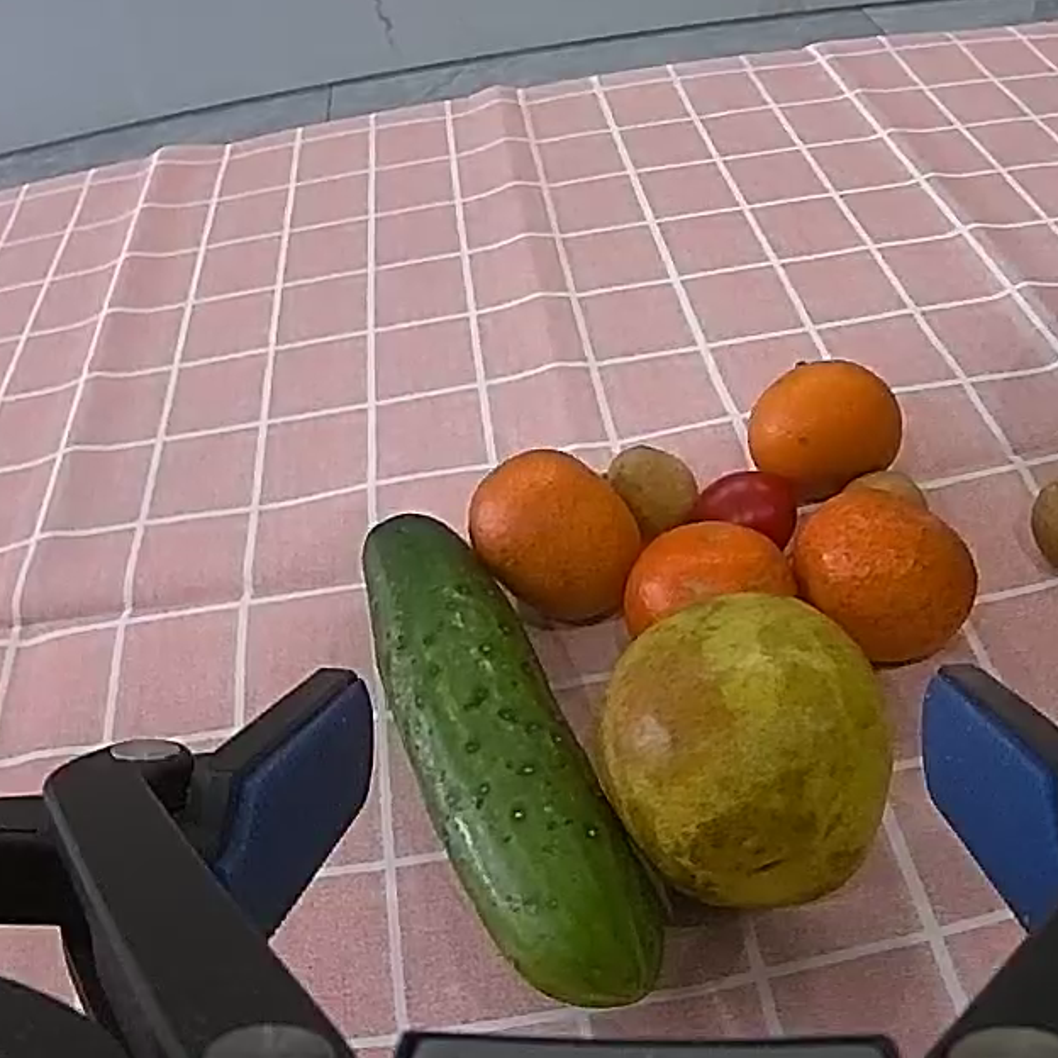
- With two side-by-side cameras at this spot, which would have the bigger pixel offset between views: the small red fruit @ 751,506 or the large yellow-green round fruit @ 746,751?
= the large yellow-green round fruit
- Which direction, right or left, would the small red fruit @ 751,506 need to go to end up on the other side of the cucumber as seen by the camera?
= left
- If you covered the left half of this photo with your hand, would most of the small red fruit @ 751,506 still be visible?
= yes
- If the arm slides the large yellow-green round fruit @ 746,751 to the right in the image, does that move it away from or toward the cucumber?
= away from
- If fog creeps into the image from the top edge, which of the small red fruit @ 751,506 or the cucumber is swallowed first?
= the small red fruit
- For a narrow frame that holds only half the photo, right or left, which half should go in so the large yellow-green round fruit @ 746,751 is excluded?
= left
